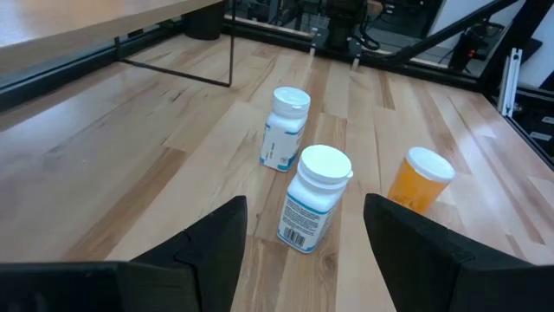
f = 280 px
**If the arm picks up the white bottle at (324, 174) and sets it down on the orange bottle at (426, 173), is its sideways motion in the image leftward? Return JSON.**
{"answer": "no"}

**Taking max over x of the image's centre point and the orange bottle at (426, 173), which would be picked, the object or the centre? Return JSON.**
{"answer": "the object"}

